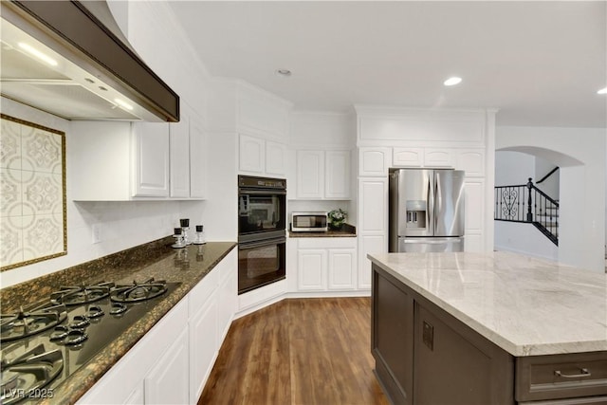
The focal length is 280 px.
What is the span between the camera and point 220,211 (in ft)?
10.2

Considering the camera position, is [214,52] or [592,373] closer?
[592,373]

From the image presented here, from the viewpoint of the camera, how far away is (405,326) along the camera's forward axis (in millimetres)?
1694

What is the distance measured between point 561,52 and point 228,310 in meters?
3.77

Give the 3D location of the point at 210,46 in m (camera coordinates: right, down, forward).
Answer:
(-0.79, -1.33, 2.42)

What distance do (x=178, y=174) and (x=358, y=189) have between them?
2423 mm

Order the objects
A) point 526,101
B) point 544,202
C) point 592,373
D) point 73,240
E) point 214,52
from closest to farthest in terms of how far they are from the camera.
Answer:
point 592,373
point 73,240
point 214,52
point 526,101
point 544,202

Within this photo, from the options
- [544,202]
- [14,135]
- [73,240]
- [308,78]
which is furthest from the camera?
[544,202]

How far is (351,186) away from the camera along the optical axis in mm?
4266

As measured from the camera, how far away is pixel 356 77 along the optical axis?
303cm

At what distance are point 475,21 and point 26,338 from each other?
117 inches

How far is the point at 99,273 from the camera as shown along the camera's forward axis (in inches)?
66.4

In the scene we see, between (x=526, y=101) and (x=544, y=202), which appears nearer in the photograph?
(x=526, y=101)

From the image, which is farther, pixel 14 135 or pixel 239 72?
pixel 239 72

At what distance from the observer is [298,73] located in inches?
116

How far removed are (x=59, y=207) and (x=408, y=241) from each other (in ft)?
11.6

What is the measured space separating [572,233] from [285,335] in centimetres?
572

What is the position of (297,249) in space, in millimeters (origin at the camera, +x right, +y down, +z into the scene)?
(-83, 638, 3834)

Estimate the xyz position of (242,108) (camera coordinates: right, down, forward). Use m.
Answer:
(-0.69, -1.06, 3.22)

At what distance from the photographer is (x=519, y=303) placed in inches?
48.0

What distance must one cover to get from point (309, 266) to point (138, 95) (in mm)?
3087

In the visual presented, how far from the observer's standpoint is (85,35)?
2.72 ft

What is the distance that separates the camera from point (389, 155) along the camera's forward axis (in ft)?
13.1
